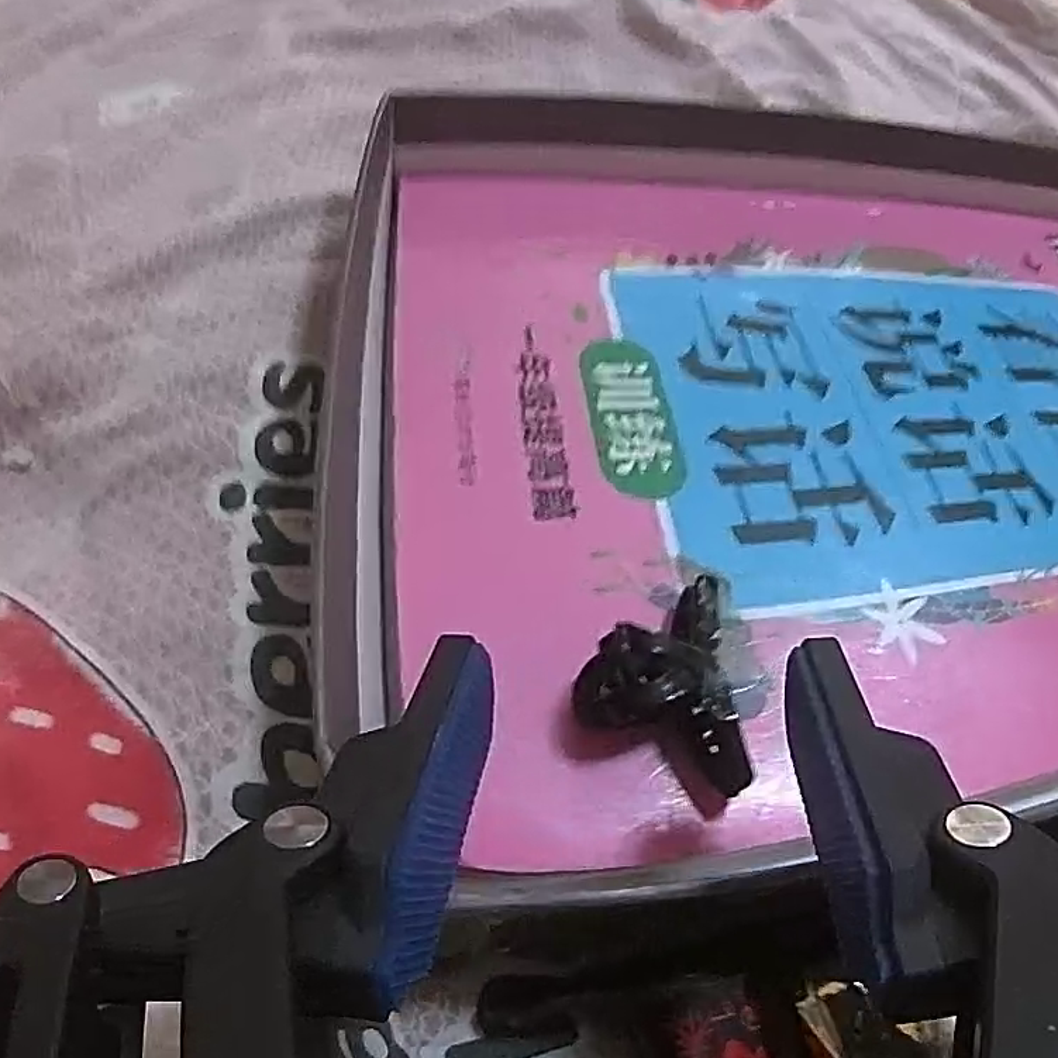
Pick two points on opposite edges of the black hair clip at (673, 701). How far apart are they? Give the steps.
Actual span ~ 2.9 cm
Edge pixels: (575, 718), (733, 691)
Span in pixels = sqrt((733 - 575)**2 + (718 - 691)**2) = 160 px
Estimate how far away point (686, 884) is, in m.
0.106
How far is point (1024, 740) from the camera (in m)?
0.161
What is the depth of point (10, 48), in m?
0.279
